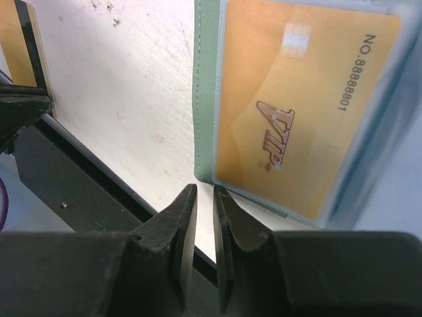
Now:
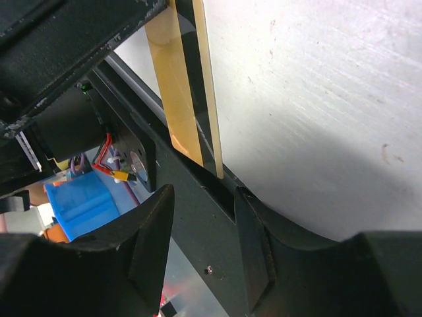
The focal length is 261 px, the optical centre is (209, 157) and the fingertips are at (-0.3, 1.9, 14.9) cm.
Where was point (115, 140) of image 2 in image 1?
out of view
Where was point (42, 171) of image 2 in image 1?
out of view
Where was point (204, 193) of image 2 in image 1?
[53, 147]
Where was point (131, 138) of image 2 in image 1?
out of view
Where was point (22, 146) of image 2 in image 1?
out of view
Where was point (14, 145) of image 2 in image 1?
out of view
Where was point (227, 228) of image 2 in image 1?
[72, 169]
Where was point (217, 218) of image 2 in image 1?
[65, 164]
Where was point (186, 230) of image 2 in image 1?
[43, 178]
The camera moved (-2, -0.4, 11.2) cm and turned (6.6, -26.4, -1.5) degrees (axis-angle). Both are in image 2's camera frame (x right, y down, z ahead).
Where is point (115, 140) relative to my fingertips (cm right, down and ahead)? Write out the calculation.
In image 1: out of view, so can't triangulate
Depth ≈ 27.2 cm
Right of the camera = (x - centre x) · depth / focal length = (115 - 209) · 27.2 / 261 = -9.8 cm
Down from the camera = (y - centre y) · depth / focal length = (140 - 157) · 27.2 / 261 = -1.8 cm
Offset = (right, down, depth) - fingertips = (-9.8, -1.8, 27.2) - (-0.3, 1.9, 14.9) = (-9.5, -3.7, 12.3) cm
If I closed now, would that point be between the fingertips? no
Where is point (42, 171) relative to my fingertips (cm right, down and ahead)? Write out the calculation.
In image 1: out of view, so can't triangulate
Depth ≈ 22.6 cm
Right of the camera ≈ -14.7 cm
Down from the camera ≈ 1.2 cm
Offset = (right, down, depth) - fingertips = (-14.7, 1.2, 22.6) - (-0.3, 1.9, 14.9) = (-14.4, -0.7, 7.7) cm
If I closed now, would that point be between the fingertips? no
